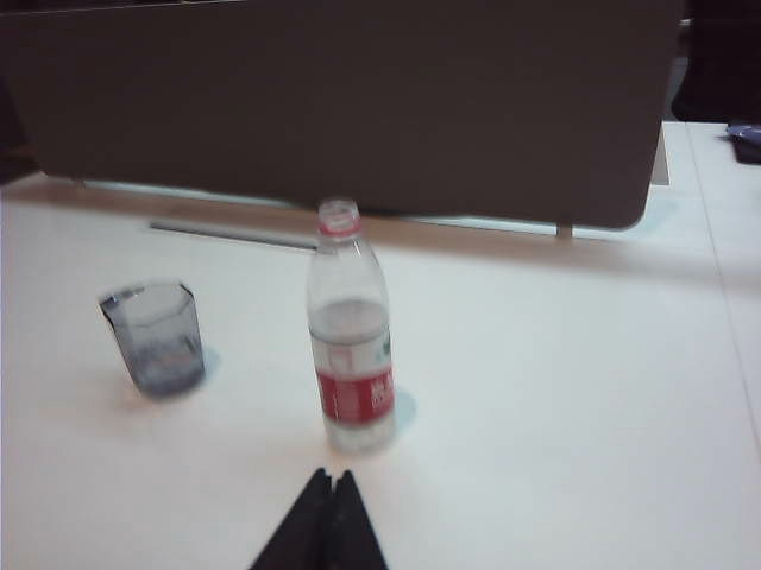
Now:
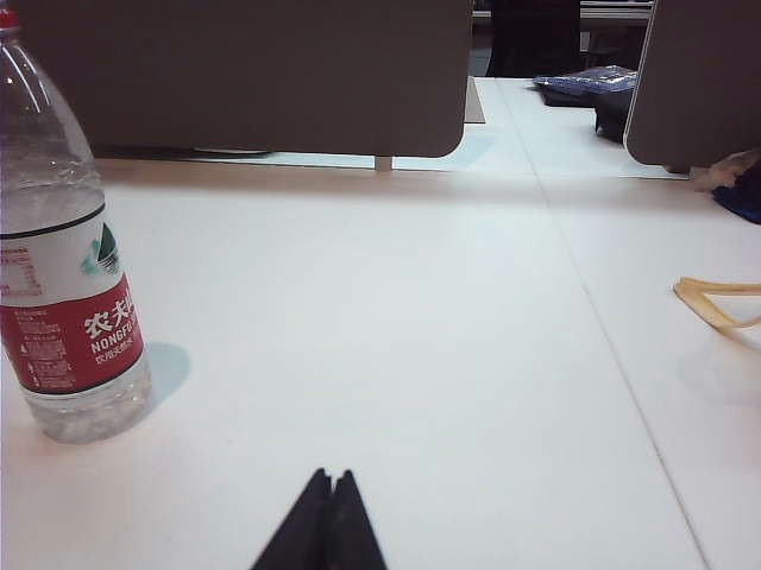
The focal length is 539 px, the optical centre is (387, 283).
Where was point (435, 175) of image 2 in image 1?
[613, 245]
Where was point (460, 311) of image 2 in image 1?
[622, 395]
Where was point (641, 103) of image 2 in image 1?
out of view
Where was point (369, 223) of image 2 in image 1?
[548, 295]
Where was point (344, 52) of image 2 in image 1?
[541, 144]
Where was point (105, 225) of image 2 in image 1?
[388, 329]
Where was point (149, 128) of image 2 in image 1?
[375, 191]
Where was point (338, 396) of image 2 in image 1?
[520, 453]
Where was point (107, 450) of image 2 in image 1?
[370, 464]
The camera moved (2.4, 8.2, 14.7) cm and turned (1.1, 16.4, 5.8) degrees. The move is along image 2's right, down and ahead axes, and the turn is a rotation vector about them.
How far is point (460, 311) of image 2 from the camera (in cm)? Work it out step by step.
Match in image 1: (622, 395)
Lens distortion: small
With the camera's turn undone = (622, 395) rotated by (-1.1, -16.4, -5.8) degrees = (465, 382)
Shift in y = 382 - 311 = 71 px
Pixels from centre = 382 - 283 = 99 px
Depth = (focal length * move down - pixels from centre * move ahead) / shift = (539 * 8.2 - 99 * 14.7) / 71 = (4419.8 - 1455.3) / 71 = 2964.5 / 71 = 41.8 cm
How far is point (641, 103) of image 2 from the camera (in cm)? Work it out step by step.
Match in image 1: out of view, so can't triangulate
Depth ~ 64.7 cm
